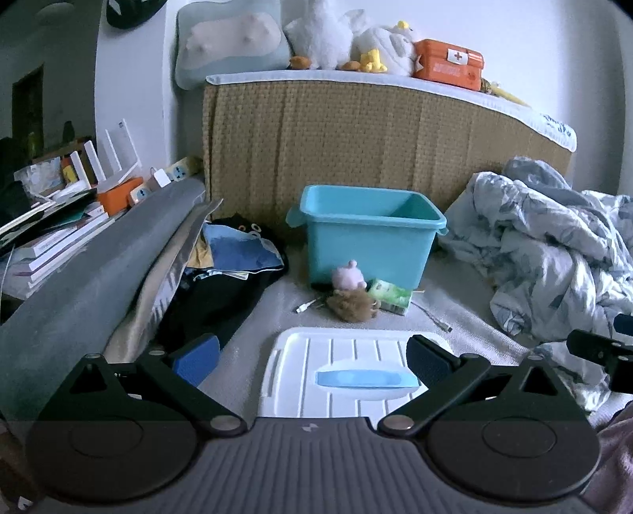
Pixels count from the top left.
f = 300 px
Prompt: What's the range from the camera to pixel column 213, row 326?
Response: About 0.400 metres from the camera.

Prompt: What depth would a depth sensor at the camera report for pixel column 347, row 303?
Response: The depth is 0.460 metres.

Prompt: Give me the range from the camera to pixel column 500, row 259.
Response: Roughly 0.536 metres.

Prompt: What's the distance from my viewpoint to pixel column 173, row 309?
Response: It's 0.418 metres away.

